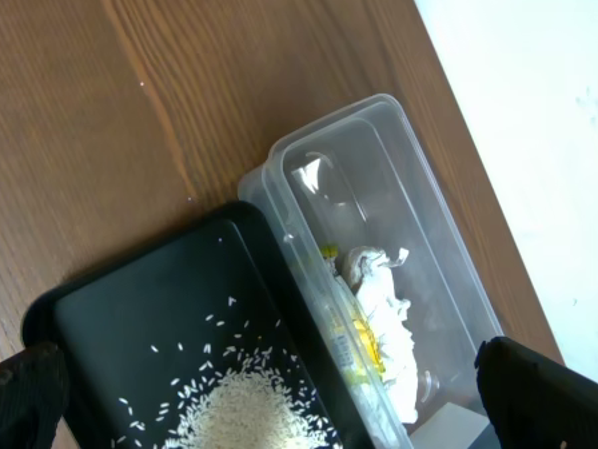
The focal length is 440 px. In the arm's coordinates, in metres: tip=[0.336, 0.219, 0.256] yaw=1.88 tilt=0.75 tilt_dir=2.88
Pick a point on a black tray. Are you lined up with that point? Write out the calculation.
Black tray: pixel (139, 306)
Going straight down, the gripper lands at: (108, 300)
Offset right in the image ~ 0.023 m
Offset up in the image ~ -0.004 m
Image right, in the arm's axes = (cos(yaw), sin(yaw)) = (cos(1.88), sin(1.88)) = (-0.304, 0.953)
Image up, in the arm's axes = (-sin(yaw), cos(yaw)) = (-0.953, -0.304)
Move = offset right * image right + offset up * image up = 0.023 * (-0.304, 0.953) + (-0.004) * (-0.953, -0.304) = (-0.003, 0.023) m
New position = tip + move = (0.336, 0.219) + (-0.003, 0.023) = (0.333, 0.242) m
Distance to move = sqrt((-0.003)**2 + 0.023**2) = 0.023 m
Lined up (within 0.02 m)? 0.023 >= 0.02, so no
